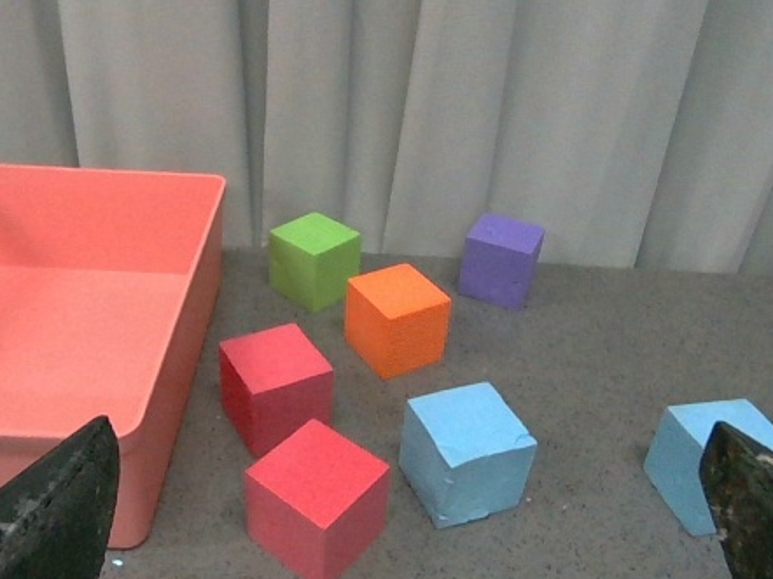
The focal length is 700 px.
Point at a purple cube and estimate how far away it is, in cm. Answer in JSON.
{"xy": [502, 245], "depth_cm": 62.9}
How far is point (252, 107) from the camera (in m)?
0.664
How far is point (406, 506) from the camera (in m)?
0.450
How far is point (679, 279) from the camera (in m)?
0.720
